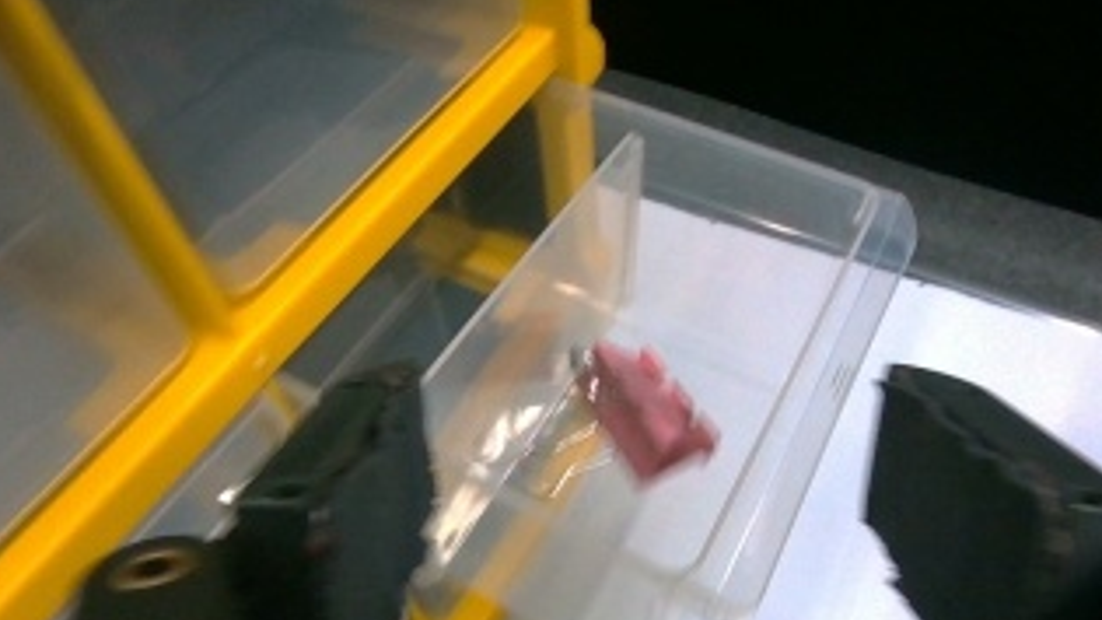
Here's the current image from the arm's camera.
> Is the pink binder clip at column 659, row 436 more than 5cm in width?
no
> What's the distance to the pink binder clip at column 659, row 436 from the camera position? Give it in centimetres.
From the viewpoint of this photo, the pink binder clip at column 659, row 436 is 22.8cm away.
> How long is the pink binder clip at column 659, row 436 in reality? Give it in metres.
In real life, the pink binder clip at column 659, row 436 is about 0.044m long.
